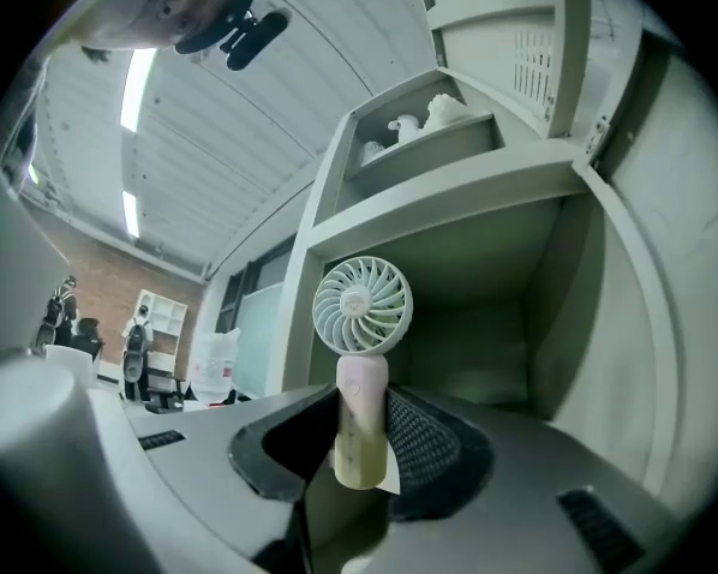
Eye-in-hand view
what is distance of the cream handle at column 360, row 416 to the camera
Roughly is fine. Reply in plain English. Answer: In camera coordinates, the cream handle at column 360, row 416 has a depth of 9 centimetres.
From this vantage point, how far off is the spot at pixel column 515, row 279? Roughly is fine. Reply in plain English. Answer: From where the picture was taken, the spot at pixel column 515, row 279 is about 27 centimetres away.
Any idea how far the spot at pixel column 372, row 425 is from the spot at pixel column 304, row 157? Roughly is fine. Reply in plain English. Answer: The Euclidean distance from the spot at pixel column 372, row 425 to the spot at pixel column 304, row 157 measures 199 centimetres.
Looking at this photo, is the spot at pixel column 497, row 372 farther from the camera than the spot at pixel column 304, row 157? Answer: no
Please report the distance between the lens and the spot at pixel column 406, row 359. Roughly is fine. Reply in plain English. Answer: Judging by eye, the spot at pixel column 406, row 359 is 44 centimetres from the camera.
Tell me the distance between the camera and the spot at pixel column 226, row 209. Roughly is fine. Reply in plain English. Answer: From the viewpoint of this photo, the spot at pixel column 226, row 209 is 201 centimetres away.
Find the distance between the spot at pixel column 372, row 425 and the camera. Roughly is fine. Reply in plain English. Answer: From where the picture was taken, the spot at pixel column 372, row 425 is about 9 centimetres away.
